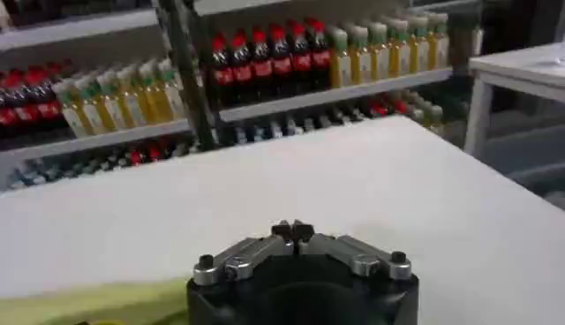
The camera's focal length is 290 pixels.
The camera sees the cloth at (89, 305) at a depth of 29.5 cm.
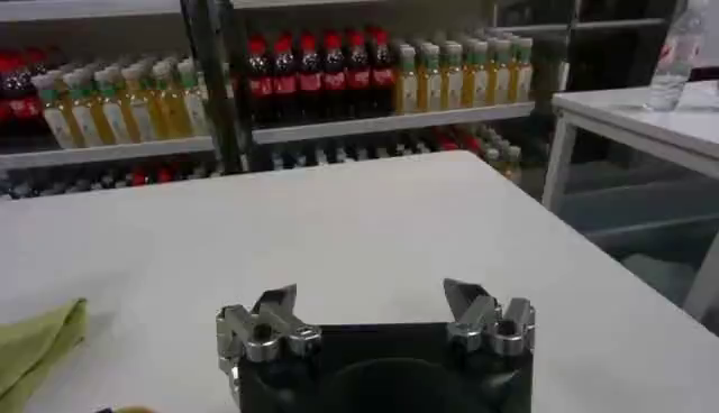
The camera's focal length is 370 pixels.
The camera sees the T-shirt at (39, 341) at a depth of 30.8 cm.
